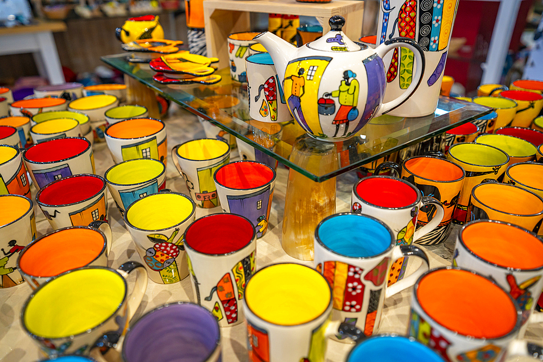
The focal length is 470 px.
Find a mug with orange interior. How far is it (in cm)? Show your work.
Position in the image: (64, 252)
Edges: (18, 269), (111, 234)
Apparent size = sqrt((111 - 18)**2 + (269 - 234)**2) = 99 px
Actual size ~ 11.8 cm
Distance from the camera = focal length * actual size / apparent size = 470 * 11.8 / 99 = 56.0 cm
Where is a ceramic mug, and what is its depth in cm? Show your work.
Position in the image: (360, 266)
Edges: (347, 214), (375, 329)
Apparent size = sqrt((375 - 347)**2 + (329 - 214)**2) = 118 px
Actual size ~ 12.5 cm
Distance from the camera = focal length * actual size / apparent size = 470 * 12.5 / 118 = 49.8 cm
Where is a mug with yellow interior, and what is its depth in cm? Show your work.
Position in the image: (82, 309)
Edges: (26, 333), (146, 281)
Apparent size = sqrt((146 - 26)**2 + (333 - 281)**2) = 131 px
Actual size ~ 13.4 cm
Distance from the camera = focal length * actual size / apparent size = 470 * 13.4 / 131 = 48.1 cm
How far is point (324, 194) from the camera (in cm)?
61.4
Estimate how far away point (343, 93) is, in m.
0.511
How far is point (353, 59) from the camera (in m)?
0.515
